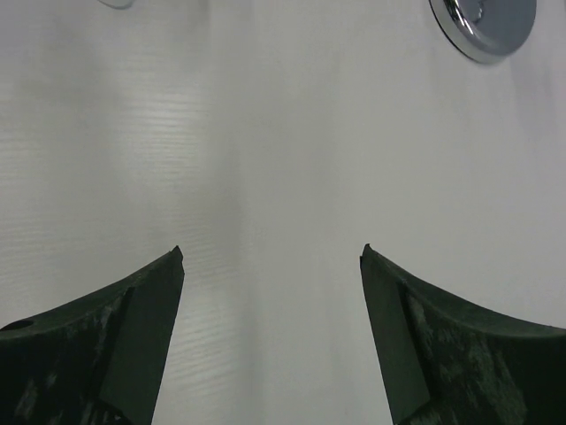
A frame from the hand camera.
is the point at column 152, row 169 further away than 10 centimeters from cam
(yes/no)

Yes

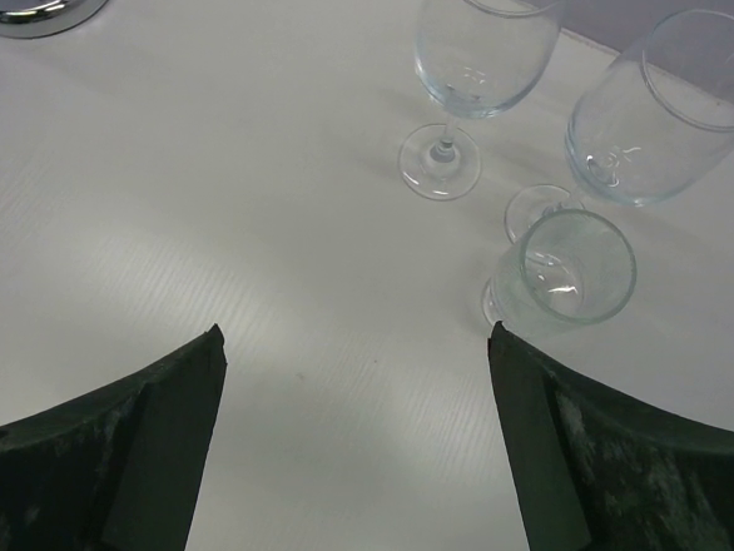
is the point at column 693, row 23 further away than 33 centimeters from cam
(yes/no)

No

